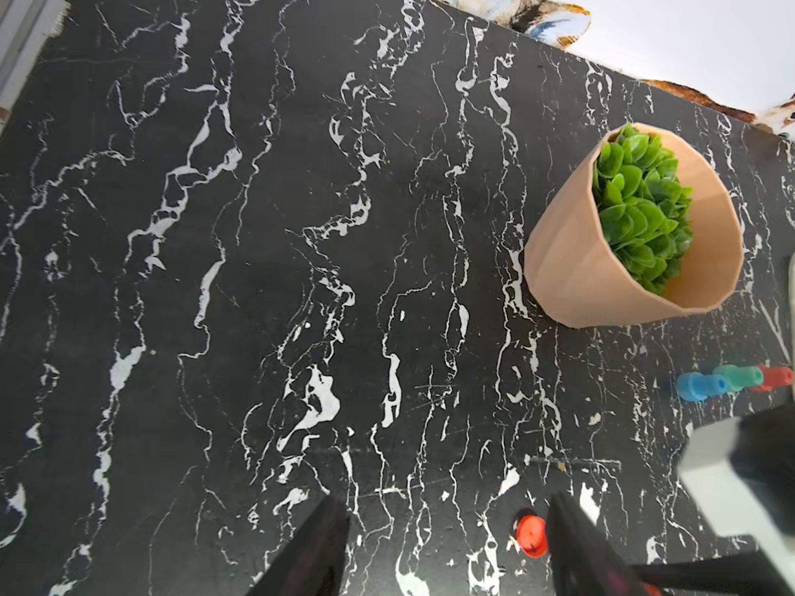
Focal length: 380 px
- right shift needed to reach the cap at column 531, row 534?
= yes
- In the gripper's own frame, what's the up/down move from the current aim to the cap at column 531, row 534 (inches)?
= down: 7.6
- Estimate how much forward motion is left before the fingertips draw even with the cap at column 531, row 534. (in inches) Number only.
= 4.7
